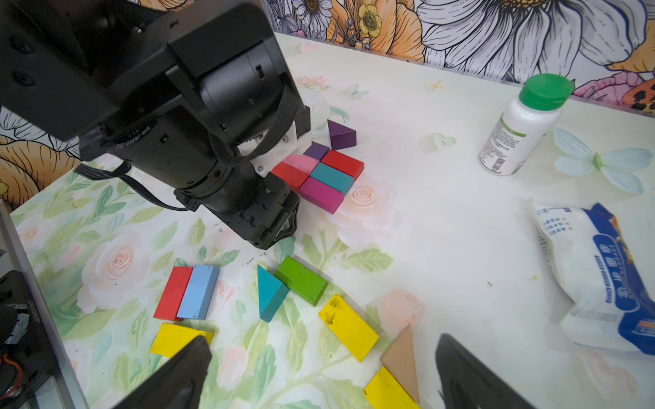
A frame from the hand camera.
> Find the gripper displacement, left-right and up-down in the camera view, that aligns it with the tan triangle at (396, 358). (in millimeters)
right 66 mm and down 111 mm
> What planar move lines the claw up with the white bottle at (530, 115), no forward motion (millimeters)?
right 222 mm and up 66 mm
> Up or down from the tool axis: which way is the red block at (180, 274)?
down
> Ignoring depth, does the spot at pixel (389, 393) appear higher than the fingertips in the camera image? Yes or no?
no
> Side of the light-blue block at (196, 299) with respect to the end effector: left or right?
left
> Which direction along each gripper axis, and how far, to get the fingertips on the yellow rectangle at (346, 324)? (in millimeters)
right 25 mm, down 113 mm and forward 101 mm
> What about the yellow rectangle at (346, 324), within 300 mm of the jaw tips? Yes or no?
yes
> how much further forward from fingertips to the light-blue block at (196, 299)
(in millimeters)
138 mm
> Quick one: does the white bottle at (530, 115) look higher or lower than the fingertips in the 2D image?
higher
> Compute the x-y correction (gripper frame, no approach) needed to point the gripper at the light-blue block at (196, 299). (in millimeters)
left 150 mm and down 118 mm
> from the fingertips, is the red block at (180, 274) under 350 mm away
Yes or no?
yes
